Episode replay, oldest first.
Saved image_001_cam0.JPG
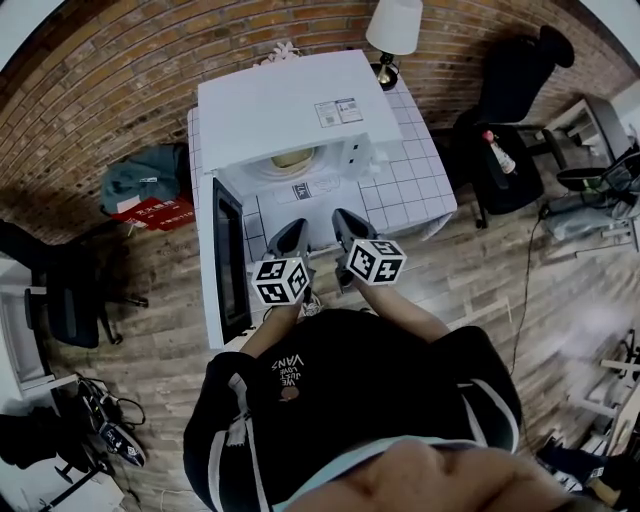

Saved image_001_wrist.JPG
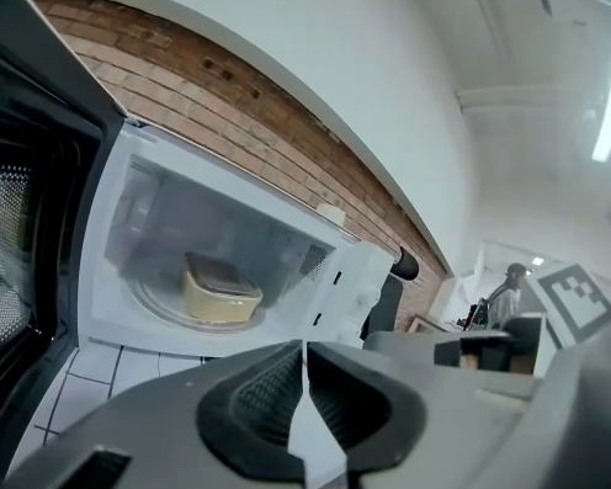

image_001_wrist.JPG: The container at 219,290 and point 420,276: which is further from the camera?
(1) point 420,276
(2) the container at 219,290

(1)

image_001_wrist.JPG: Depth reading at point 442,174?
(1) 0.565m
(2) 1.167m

(2)

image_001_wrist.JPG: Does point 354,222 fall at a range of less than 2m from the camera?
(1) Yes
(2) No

(1)

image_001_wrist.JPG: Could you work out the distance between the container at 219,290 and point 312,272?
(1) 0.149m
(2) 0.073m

(1)

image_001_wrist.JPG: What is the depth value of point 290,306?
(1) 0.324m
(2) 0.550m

(1)

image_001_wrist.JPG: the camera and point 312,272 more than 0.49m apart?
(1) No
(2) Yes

(1)

